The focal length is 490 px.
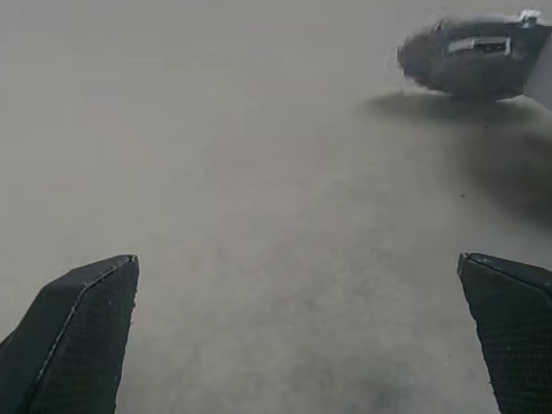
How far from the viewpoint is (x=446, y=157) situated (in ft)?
0.802

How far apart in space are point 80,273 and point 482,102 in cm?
26.9

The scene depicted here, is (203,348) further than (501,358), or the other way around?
(203,348)

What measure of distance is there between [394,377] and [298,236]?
7.1cm

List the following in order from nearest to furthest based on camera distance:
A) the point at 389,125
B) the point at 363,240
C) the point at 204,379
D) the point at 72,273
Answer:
1. the point at 72,273
2. the point at 204,379
3. the point at 363,240
4. the point at 389,125

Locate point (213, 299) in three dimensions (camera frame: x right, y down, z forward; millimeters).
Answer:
(-21, 32, 168)

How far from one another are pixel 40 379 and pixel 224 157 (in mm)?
194

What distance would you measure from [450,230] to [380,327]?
6.2cm

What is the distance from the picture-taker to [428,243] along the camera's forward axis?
193 mm

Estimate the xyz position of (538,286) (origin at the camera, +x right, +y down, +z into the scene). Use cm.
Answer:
(4.1, 1.3, 7.9)

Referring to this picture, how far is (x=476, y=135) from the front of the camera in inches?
10.26

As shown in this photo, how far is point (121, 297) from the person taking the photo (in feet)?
0.299

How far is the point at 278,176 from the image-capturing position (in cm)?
23.3

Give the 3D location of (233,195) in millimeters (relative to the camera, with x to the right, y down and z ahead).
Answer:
(-19, -5, 221)

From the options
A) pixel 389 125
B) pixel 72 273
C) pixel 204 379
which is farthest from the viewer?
pixel 389 125

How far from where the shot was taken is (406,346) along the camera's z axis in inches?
6.01

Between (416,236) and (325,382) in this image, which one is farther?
(416,236)

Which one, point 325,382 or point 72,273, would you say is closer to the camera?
point 72,273

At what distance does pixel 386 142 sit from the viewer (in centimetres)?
25.8

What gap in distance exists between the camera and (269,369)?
14.5 centimetres

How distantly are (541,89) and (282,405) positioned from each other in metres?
0.186

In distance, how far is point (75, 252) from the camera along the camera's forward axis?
19.0 centimetres

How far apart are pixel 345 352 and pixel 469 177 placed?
0.119 m
